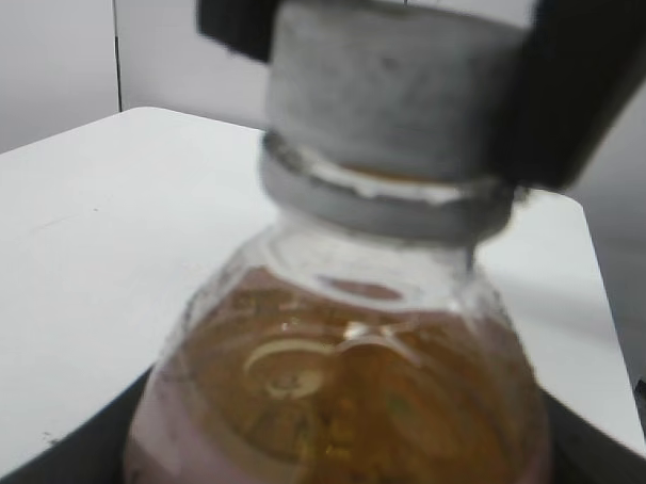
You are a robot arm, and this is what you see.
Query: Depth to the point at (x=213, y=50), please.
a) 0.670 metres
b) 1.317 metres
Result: a
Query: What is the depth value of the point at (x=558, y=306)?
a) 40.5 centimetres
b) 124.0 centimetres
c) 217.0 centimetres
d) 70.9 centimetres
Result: a
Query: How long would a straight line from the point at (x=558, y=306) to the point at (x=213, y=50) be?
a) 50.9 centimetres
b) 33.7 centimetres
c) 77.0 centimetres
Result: a
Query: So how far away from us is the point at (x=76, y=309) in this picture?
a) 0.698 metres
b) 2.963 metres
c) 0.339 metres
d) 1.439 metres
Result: c
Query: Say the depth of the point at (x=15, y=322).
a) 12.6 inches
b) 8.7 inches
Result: a
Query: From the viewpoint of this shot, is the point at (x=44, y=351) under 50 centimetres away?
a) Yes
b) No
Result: a
